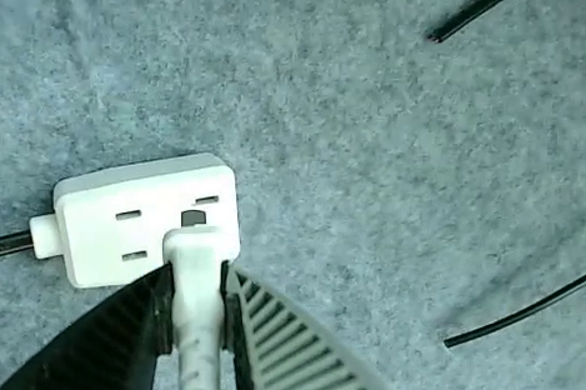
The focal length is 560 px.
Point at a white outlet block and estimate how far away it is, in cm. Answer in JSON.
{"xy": [115, 215], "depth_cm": 15.1}
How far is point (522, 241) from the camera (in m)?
0.226
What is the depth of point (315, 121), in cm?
18.0
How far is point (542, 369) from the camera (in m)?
0.257
